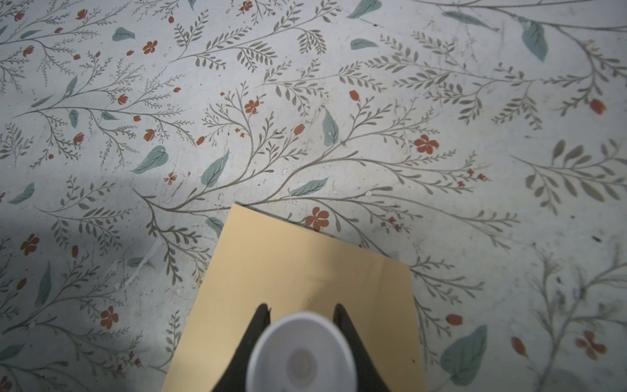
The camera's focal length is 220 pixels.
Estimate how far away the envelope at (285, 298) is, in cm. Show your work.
Real size ~ 13.9 cm
Opposite edges: (196, 298), (412, 298)
Size in pixels = 412 - 196 = 216 px
Distance = focal length * real size / size in pixels = 220 * 13.9 / 216 = 14.2 cm
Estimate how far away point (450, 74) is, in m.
0.165
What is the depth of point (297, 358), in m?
0.069
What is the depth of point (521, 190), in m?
0.136
